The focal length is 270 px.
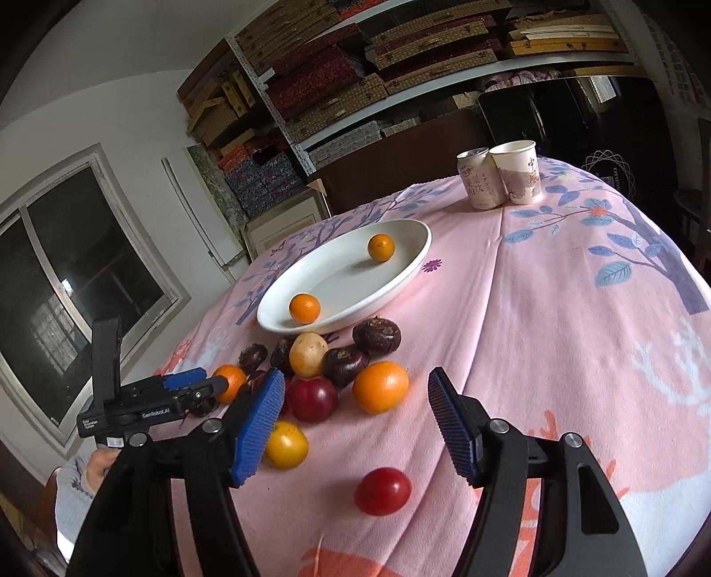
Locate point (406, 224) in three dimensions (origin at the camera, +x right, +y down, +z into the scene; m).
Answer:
(0.072, -0.114, 0.388)

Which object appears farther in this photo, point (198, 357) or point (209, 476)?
point (198, 357)

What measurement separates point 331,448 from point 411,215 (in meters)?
0.42

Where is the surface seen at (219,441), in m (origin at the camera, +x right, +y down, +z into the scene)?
(-0.041, 0.041, 0.066)

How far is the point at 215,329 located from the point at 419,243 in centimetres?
41.5

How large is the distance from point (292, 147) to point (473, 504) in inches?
59.65

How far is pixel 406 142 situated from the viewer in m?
1.05

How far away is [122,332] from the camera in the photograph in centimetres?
117.1

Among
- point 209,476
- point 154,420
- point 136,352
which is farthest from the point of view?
point 136,352

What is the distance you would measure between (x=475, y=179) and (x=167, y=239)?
1529 mm

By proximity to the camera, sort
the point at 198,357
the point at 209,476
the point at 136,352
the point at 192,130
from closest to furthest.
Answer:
the point at 209,476, the point at 198,357, the point at 136,352, the point at 192,130

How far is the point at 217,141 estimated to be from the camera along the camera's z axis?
4.545ft

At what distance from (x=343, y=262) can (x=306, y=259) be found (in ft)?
0.23

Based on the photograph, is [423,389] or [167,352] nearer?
[423,389]

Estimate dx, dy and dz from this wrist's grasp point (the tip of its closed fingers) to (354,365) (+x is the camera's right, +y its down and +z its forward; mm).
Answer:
(-3, 16, 93)

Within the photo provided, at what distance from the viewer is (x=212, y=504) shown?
0.140 ft

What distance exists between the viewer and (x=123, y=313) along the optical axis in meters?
1.26

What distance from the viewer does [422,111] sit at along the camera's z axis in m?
1.08

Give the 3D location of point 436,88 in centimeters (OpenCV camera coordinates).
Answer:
(33.8, -91.8, 86.9)

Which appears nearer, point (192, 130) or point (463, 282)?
point (463, 282)

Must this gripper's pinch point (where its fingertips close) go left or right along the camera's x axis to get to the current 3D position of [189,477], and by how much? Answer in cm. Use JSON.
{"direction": "left", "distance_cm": 4.4}

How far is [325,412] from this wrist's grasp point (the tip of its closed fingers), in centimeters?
8.4

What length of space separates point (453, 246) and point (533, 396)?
0.767 ft

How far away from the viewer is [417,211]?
490 mm

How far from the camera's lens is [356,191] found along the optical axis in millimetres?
1274

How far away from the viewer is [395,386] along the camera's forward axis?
178mm

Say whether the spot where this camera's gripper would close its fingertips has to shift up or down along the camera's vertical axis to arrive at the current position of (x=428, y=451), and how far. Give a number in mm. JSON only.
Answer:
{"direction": "down", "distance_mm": 54}
